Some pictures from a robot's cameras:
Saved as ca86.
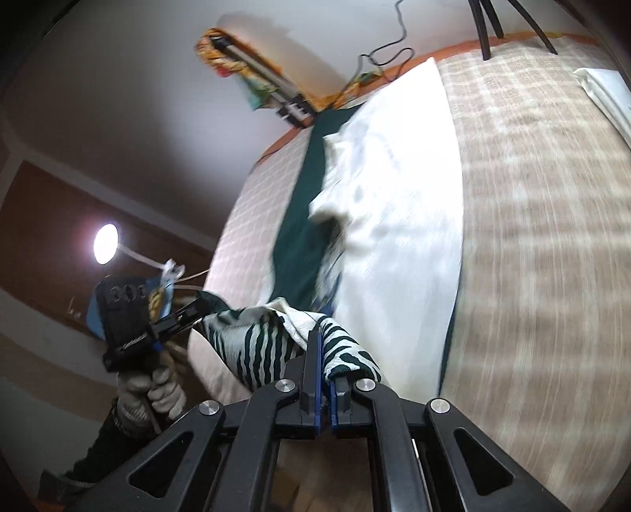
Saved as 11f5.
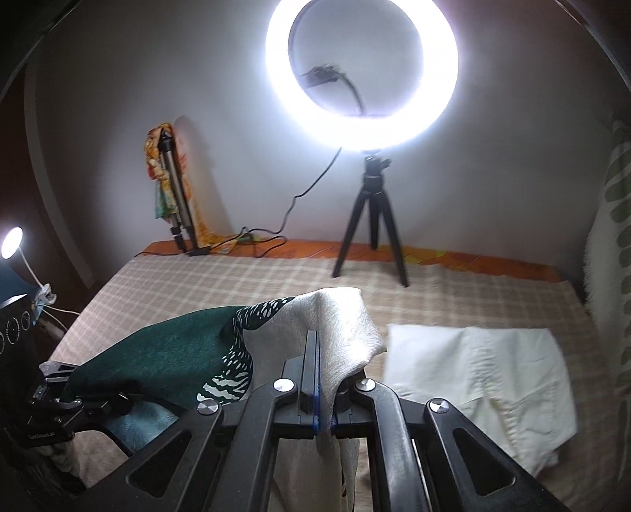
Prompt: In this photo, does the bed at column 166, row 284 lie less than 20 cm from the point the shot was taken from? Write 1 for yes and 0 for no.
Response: 0

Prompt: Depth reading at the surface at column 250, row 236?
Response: 55.3 cm

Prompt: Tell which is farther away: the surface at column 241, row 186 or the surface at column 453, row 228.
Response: the surface at column 241, row 186

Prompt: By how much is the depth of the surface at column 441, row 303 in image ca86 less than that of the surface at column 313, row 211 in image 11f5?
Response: 37.9 cm

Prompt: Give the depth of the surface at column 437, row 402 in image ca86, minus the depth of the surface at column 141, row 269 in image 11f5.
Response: -45.5 cm

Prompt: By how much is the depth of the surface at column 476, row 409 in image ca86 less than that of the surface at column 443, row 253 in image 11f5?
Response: 35.5 cm

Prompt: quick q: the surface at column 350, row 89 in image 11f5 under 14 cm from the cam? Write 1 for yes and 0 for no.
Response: 0

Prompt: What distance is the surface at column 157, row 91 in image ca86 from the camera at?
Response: 46.0 cm

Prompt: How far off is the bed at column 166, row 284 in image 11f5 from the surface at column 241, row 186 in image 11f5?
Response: 28.0 cm

